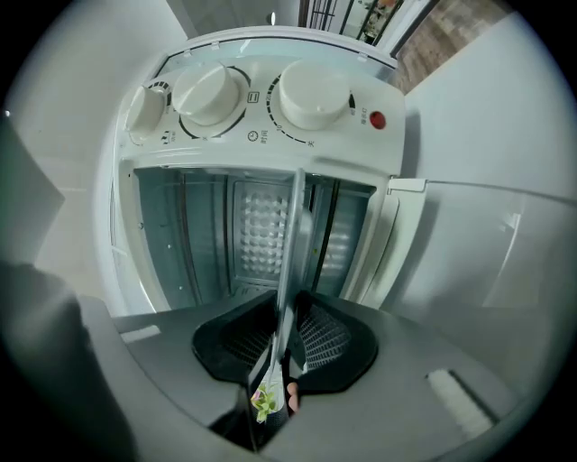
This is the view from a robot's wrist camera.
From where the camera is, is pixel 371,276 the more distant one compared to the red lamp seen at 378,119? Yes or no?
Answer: yes
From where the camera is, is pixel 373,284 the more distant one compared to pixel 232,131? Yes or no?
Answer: yes
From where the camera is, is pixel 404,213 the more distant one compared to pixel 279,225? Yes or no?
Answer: no
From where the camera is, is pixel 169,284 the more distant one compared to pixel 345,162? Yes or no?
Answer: yes
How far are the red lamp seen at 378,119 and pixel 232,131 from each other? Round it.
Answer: 0.09 m
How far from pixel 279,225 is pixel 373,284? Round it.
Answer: 0.27 m
